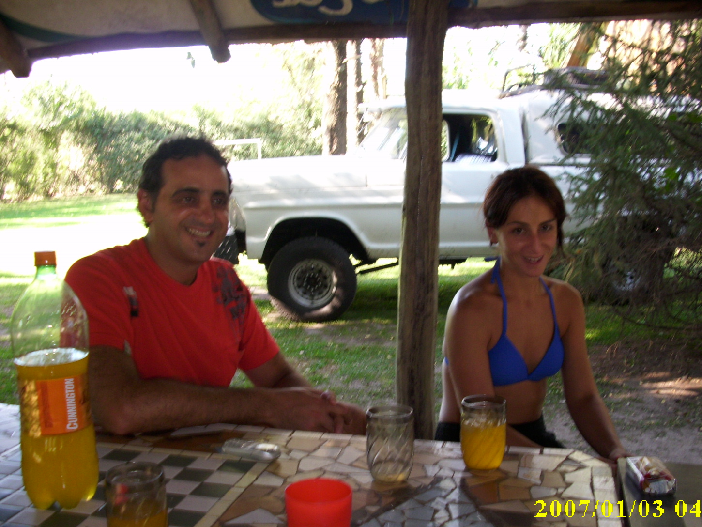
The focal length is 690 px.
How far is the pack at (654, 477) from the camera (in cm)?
117.0
